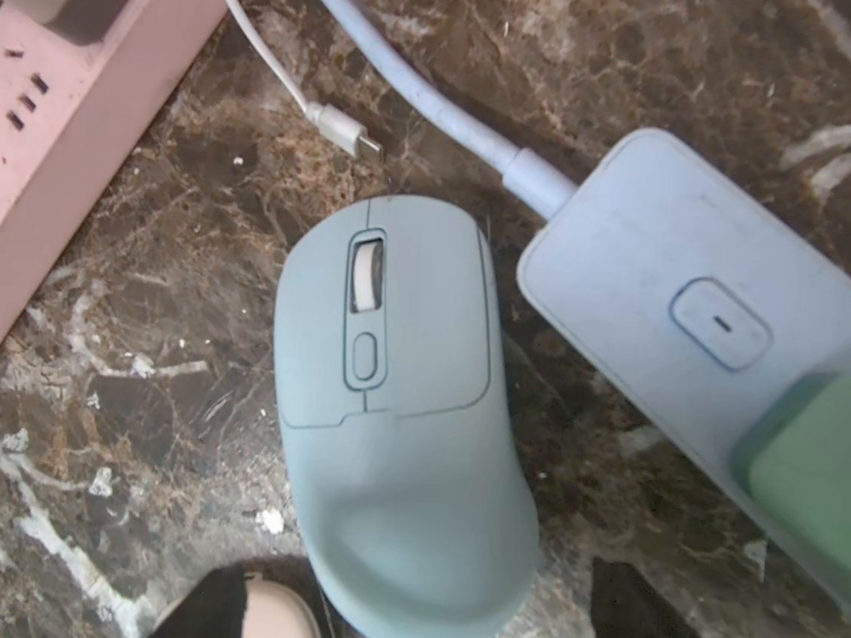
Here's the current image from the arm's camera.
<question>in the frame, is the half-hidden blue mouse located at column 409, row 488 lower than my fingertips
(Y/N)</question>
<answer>N</answer>
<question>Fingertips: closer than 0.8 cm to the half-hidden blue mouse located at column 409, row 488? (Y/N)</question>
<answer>N</answer>
